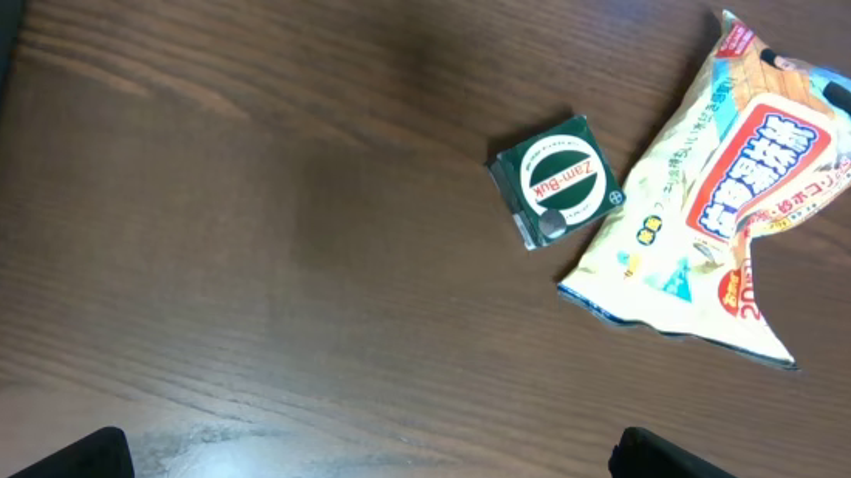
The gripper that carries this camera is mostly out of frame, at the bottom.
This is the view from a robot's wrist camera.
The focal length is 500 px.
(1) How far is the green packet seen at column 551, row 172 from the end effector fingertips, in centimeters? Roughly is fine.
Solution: around 26 centimeters
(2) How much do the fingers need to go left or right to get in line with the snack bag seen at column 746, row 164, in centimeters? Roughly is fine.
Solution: right 22 centimeters
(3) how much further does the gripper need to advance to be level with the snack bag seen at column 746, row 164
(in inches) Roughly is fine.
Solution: around 8 inches
